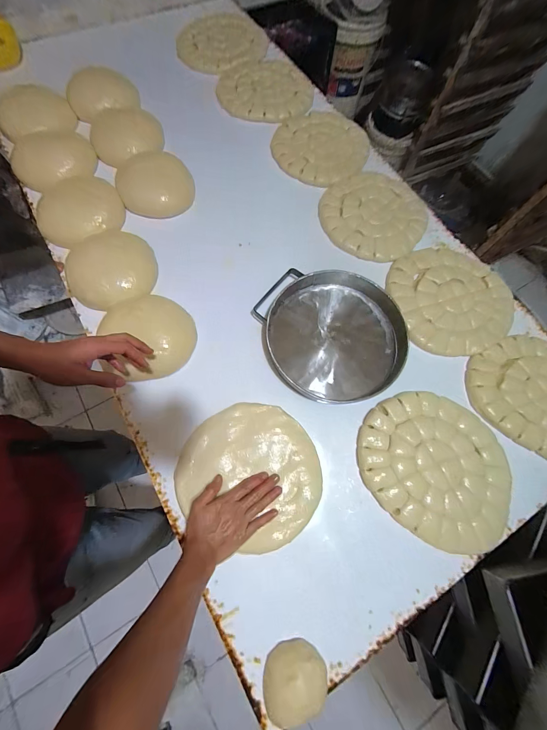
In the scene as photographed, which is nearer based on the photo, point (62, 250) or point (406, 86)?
point (62, 250)

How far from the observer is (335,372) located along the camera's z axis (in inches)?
25.25

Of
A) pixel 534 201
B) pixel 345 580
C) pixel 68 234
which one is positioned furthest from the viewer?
pixel 534 201

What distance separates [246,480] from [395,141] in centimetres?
182.8

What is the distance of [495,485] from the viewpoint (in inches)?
22.15

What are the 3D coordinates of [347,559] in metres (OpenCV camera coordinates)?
(0.143, 0.378, 0.533)

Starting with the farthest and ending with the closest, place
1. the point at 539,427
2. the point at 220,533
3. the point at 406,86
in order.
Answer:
the point at 406,86 → the point at 539,427 → the point at 220,533

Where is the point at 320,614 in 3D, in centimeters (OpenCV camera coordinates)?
(8.6, 45.4, 50.0)

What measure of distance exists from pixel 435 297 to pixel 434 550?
1.830 feet

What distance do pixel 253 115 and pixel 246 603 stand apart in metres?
1.26

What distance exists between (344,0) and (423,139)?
2.021ft

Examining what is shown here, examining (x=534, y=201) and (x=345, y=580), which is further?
(x=534, y=201)

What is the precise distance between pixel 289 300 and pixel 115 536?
25.63 inches

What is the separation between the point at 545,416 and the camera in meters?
0.61

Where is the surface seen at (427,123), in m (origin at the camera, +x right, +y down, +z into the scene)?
(0.711, -1.113, 1.262)

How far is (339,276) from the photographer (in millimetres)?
675

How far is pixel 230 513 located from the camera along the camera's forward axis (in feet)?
1.61

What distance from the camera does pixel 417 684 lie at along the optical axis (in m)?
1.19

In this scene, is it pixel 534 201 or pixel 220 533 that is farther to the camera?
pixel 534 201

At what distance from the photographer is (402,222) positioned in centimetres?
75.1

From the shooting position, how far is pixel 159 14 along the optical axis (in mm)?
1034

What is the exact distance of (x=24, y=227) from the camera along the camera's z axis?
90.4cm

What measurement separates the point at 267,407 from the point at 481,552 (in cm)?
49.6
